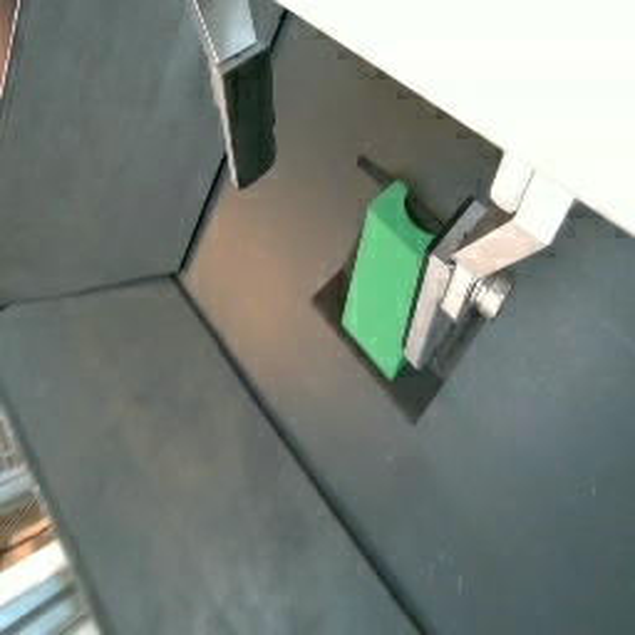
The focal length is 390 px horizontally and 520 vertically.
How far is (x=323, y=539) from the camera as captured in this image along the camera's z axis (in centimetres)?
37.3

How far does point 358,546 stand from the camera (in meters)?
0.373

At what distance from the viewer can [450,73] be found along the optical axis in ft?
0.249

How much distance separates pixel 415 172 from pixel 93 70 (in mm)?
326

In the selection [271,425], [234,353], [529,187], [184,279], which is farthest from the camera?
[184,279]

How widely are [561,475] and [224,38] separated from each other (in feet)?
1.045

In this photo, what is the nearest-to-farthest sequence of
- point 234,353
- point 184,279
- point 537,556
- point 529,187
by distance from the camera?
1. point 529,187
2. point 537,556
3. point 234,353
4. point 184,279

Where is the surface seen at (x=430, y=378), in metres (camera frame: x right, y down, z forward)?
(0.101, 0.038, 0.325)

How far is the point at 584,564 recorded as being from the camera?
289 mm

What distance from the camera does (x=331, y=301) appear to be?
349 mm

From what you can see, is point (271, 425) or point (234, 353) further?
point (234, 353)

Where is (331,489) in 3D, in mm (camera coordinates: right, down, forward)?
(21, 132, 394)

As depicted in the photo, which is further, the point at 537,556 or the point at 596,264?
the point at 537,556

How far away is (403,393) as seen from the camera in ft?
1.044

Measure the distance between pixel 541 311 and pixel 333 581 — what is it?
25.3 cm

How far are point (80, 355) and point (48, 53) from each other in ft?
0.780

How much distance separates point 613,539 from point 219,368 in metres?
0.369

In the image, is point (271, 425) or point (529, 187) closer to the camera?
point (529, 187)

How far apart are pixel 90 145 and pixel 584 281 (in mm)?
469

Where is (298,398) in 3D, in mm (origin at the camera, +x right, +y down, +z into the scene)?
(-12, 63, 406)

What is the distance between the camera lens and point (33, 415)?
1.364 feet

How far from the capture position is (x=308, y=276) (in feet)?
1.287

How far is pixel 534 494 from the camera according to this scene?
30.3 cm
